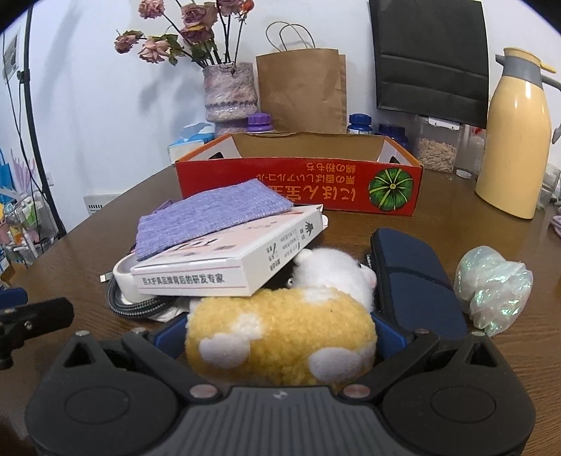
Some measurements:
Query: What's the depth to the shiny crumpled wrap seen at (494, 291)?
Result: 5 inches
Query: At what distance from the camera does the box seen at (228, 260) appear?
Result: 5 inches
Query: Quick check: how far is the surface at (345, 74) from the box seen at (228, 260)?
Result: 23 inches
Query: Now find how far the dark blue case seen at (414, 281) is from the surface at (127, 210).
Result: 17 inches
Query: Let me know the depth of the surface at (411, 206).
Result: 12 inches
Query: At what distance from the camera does the surface at (84, 212) appear?
Result: 42 inches
